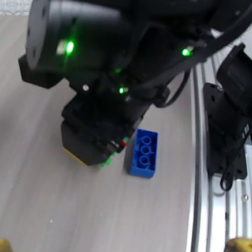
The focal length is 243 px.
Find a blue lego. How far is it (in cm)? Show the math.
Pixel: (143, 153)
Edge pixels: (133, 152), (156, 155)
Span in the image = sqrt((156 - 133)^2 + (155 - 152)^2) = 23 px
True span ≈ 3.3 cm
Distance from the camera = focal length * true span / span in the image = 243 * 3.3 / 23 = 34.9 cm
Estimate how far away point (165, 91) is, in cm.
20.6
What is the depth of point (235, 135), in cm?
34.8
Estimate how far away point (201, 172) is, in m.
0.336
